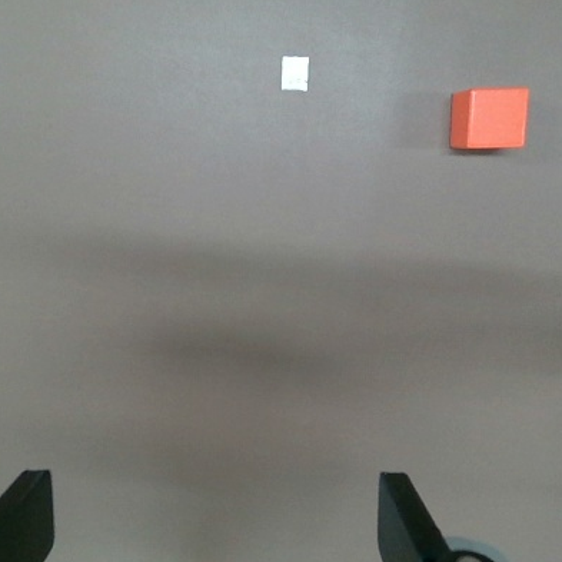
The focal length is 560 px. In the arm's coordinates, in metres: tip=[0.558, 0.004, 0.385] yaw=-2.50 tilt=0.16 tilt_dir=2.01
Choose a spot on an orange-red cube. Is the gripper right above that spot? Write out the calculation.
Orange-red cube: at (486, 115)
Going straight down, the gripper lands at: (254, 240)
Offset right in the picture ≈ 0.201 m
Offset up in the picture ≈ 0.113 m
Picture right, in the arm's axes = (cos(yaw), sin(yaw)) = (cos(-2.50), sin(-2.50)) = (-0.801, -0.598)
Picture up, in the arm's axes = (-sin(yaw), cos(yaw)) = (0.598, -0.801)
Move = offset right · picture right + offset up · picture up = 0.201 · (-0.801, -0.598) + 0.113 · (0.598, -0.801) = (-0.093, -0.211) m
New position = tip + move = (0.558, 0.004) + (-0.093, -0.211) = (0.465, -0.207) m
Distance to move = √((-0.093)² + (-0.211)²) = 0.231 m
Lined up (within 0.02 m)? 0.231 ≥ 0.02, so no
